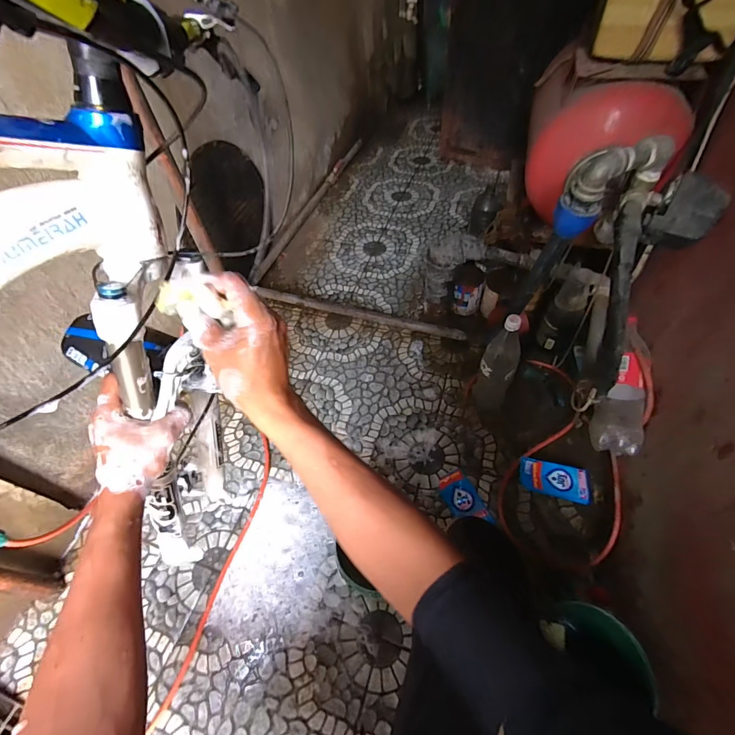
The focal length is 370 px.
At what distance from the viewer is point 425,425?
3.323ft

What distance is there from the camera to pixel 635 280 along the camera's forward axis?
90.2 centimetres

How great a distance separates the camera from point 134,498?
1.240 feet

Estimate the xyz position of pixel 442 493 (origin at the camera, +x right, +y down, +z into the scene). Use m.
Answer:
(0.181, 0.304, 0.900)

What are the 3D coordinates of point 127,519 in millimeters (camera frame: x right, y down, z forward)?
(-236, 150, 366)

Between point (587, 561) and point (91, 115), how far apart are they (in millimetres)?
1054

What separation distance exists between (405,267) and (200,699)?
4.304ft

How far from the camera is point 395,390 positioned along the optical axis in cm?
109.1

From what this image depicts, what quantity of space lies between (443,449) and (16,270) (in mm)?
878

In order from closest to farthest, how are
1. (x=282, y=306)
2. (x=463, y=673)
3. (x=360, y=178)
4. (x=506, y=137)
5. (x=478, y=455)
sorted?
(x=463, y=673) < (x=478, y=455) < (x=282, y=306) < (x=506, y=137) < (x=360, y=178)

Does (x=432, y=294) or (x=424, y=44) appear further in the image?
(x=424, y=44)

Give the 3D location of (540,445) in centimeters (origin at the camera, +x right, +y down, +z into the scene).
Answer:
(44.1, 19.8, 94.8)

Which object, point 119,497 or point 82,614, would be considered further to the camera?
point 119,497

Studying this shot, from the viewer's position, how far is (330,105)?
172.7cm

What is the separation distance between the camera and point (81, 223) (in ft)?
1.053

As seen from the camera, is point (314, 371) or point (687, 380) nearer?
point (687, 380)

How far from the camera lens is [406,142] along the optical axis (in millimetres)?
2051

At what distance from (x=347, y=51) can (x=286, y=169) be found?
2.552ft

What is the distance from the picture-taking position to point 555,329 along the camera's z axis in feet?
3.363

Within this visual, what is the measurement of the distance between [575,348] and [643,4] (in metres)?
0.721

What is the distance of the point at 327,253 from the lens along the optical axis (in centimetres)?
147.6

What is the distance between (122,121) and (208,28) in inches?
9.34

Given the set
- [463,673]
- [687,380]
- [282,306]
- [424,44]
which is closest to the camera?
[463,673]
